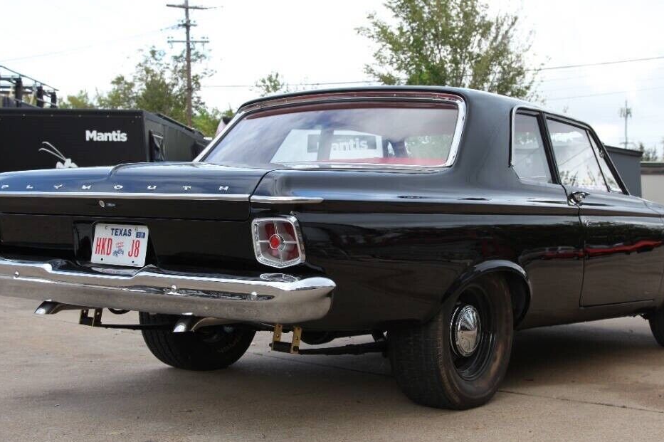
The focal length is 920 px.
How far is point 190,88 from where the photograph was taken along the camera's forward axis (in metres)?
44.6

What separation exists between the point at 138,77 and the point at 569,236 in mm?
41903

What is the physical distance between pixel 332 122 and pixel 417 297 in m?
1.34

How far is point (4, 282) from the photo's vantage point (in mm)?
4430

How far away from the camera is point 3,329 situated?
24.8 feet

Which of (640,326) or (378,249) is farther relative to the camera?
(640,326)

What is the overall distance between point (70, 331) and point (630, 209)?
445 cm

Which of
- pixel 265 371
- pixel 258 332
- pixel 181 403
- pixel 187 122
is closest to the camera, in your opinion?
pixel 181 403

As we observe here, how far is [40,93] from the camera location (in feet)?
94.5

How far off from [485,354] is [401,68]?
1833cm

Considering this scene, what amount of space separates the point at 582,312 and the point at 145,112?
31.3ft

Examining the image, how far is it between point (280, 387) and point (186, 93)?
1637 inches

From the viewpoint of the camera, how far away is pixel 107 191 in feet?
13.5

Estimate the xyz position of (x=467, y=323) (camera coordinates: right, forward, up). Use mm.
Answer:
(683, 4601, -514)

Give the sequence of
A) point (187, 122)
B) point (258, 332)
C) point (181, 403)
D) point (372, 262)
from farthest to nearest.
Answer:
point (187, 122) > point (258, 332) > point (181, 403) > point (372, 262)

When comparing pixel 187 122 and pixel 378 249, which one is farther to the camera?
pixel 187 122

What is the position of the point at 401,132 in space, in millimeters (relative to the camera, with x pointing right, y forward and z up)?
(366, 4830, 467)

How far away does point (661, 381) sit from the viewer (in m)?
5.48

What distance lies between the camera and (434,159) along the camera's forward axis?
465 cm

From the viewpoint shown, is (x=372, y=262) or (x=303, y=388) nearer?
(x=372, y=262)

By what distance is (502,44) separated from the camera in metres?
22.6

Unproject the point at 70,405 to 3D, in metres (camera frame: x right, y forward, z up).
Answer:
(-1.33, 4.74, -0.94)

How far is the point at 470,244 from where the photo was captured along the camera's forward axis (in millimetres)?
4371
